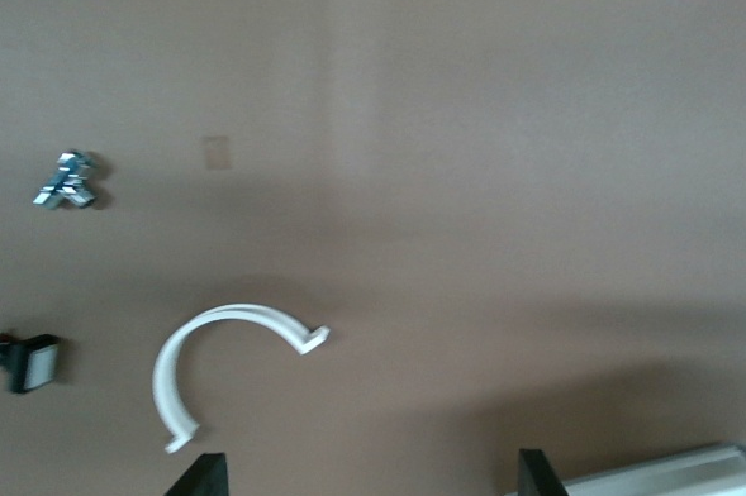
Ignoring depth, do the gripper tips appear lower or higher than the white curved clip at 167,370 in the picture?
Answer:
lower
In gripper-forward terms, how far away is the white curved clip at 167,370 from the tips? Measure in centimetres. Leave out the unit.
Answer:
30.5
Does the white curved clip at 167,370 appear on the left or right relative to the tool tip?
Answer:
left
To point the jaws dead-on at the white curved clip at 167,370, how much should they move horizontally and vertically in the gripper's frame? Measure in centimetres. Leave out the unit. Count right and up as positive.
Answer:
(-22.2, -5.7)
